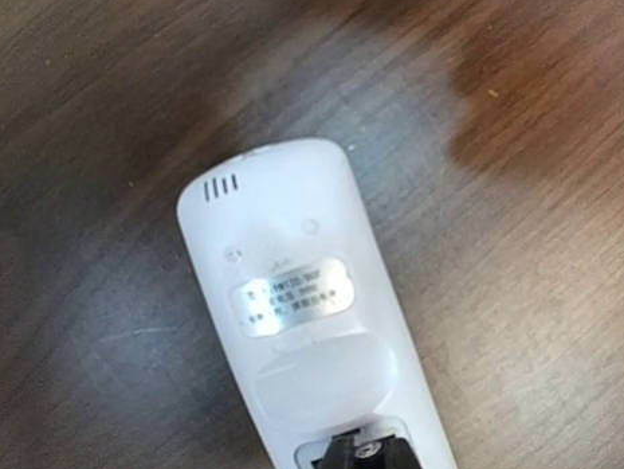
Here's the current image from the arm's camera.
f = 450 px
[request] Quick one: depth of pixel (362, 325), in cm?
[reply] 10.0 cm
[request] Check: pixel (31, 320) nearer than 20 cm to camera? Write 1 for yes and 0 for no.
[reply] 1
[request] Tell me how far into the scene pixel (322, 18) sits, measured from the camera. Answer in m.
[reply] 0.120 m
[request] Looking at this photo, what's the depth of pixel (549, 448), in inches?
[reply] 4.6 in
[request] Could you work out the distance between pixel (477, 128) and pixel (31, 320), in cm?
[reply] 14.8 cm
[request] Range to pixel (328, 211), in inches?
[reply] 4.0 in
